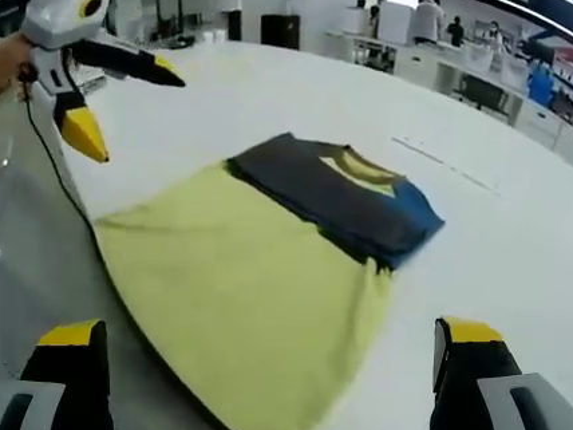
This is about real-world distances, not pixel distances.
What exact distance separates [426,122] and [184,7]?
21.356 feet

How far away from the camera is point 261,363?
0.759ft

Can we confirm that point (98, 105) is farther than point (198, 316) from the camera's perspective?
Yes

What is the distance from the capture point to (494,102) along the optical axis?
231.6cm

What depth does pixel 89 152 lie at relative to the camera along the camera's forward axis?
163 mm

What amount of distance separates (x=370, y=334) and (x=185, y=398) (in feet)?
0.60

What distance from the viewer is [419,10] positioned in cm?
285.5

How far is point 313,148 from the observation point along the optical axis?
1.698ft

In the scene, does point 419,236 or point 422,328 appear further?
point 419,236

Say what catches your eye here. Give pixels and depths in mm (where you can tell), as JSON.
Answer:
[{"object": "yellow sheet", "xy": [236, 294], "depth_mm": 287}, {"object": "white table", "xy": [517, 240]}, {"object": "folded shirt", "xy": [336, 197], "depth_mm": 407}]

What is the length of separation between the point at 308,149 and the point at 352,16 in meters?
2.46

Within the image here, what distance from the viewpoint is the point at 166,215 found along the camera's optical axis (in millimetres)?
366

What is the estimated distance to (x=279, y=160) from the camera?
46.8 cm

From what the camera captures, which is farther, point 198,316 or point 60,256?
point 60,256

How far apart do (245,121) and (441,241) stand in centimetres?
46.5

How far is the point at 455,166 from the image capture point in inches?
20.24

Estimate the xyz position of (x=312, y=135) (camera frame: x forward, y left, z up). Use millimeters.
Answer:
(562, -54, 160)

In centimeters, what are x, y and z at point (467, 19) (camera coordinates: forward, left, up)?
(418.7, -413.3, 422.2)
